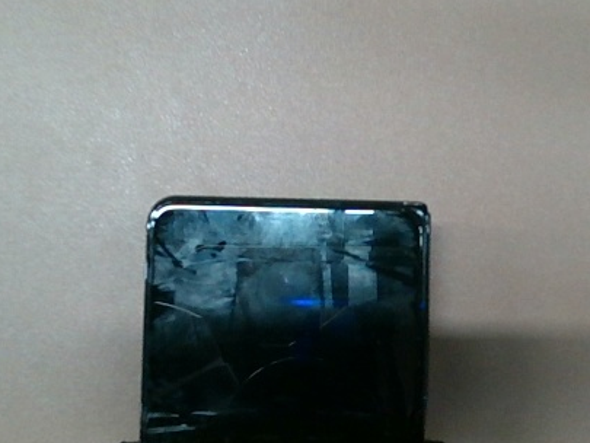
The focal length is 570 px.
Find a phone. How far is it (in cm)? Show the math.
Position in the image: (287, 306)
Edge pixels: (143, 394), (424, 401)
Size in the image = sqrt((424 - 143)**2 + (401 - 394)**2) = 281 px
Actual size ~ 6.8 cm
Distance from the camera = focal length * actual size / size in the image = 570 * 6.8 / 281 = 13.8 cm
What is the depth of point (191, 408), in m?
0.134
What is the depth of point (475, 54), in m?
0.166
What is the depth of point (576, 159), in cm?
16.6
